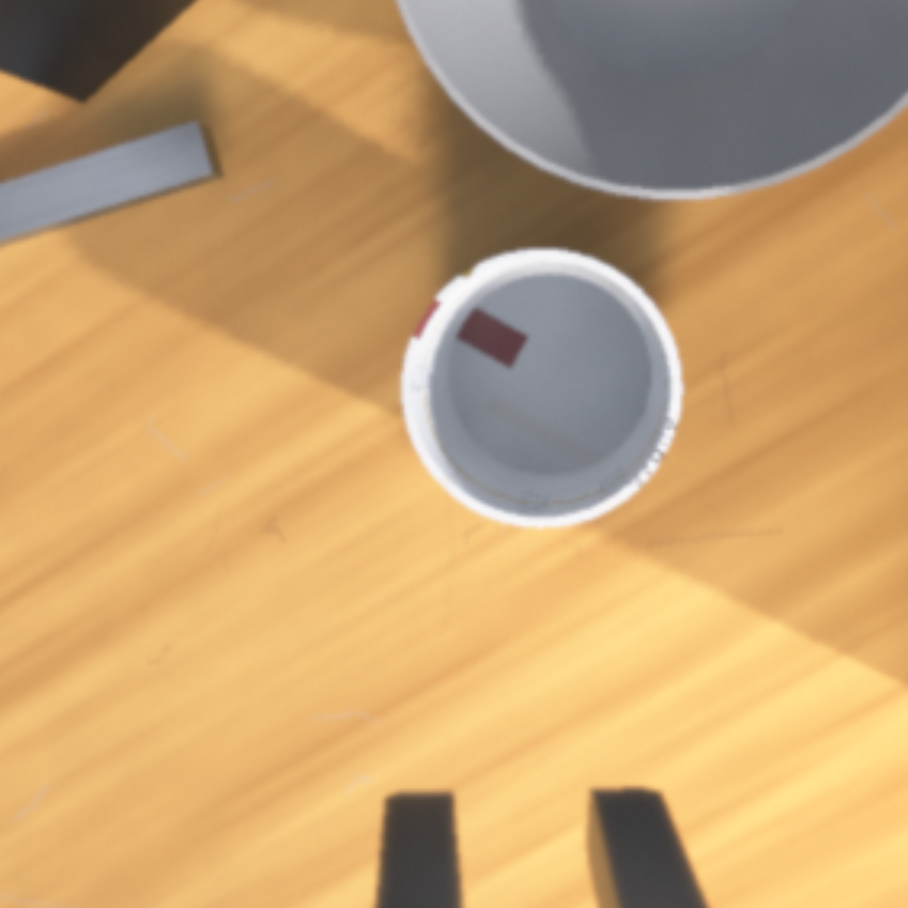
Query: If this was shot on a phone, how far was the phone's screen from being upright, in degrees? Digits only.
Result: 81
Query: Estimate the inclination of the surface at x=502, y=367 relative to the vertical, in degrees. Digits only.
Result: 90
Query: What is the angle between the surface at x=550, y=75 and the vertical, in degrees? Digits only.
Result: 39
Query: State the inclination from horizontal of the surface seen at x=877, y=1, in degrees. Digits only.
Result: 52
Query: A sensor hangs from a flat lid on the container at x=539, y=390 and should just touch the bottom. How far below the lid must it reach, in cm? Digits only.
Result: 3
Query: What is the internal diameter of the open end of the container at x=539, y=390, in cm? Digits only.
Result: 3
